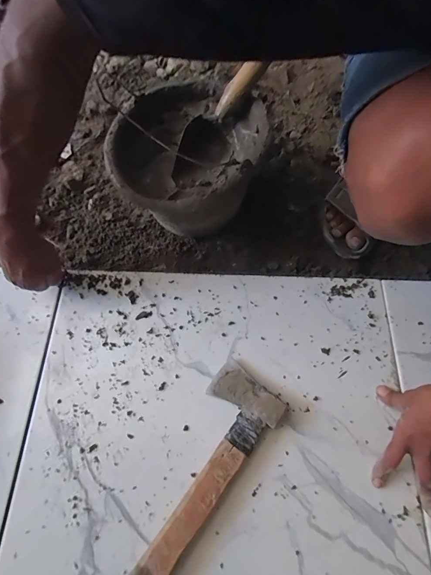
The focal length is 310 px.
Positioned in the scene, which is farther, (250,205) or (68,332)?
(250,205)

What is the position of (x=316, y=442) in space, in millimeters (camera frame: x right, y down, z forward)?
(132, 200, 404)

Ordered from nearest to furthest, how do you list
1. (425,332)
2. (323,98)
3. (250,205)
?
(425,332) < (250,205) < (323,98)

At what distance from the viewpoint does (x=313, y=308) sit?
18.63 inches

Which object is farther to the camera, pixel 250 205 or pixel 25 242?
pixel 250 205

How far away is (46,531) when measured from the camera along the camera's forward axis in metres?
0.38

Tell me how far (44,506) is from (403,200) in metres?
0.50

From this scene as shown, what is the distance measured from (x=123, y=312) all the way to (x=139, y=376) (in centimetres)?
9.8

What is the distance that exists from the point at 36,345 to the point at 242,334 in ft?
0.98

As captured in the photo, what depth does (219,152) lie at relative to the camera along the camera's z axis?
20.25 inches

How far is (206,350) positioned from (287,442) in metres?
0.16

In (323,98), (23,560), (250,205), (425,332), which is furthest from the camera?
(323,98)

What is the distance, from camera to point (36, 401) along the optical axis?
0.43m

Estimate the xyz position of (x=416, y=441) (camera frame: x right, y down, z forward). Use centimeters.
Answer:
(23.0, 17.5, 35.0)

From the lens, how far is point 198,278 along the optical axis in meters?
0.49

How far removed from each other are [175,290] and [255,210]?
21.5 centimetres

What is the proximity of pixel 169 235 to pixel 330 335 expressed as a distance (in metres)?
0.32

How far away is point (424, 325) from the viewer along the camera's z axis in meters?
0.46

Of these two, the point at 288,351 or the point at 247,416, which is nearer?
the point at 247,416

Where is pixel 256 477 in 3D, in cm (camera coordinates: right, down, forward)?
(5.2, 23.8, 39.3)

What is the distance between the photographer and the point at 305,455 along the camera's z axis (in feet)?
1.31

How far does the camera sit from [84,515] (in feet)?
1.25

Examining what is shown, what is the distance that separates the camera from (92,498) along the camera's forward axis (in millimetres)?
386
